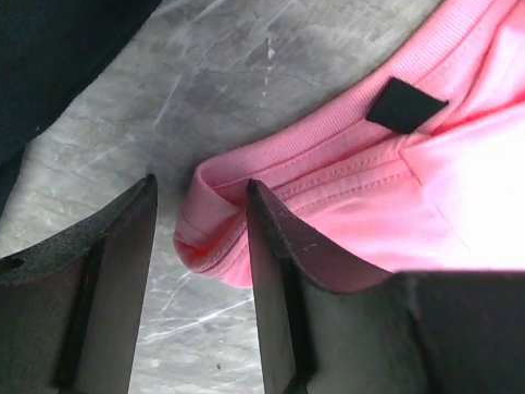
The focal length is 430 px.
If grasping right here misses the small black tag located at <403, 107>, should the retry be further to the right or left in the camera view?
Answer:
right
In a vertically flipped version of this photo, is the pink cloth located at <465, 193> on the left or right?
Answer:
right
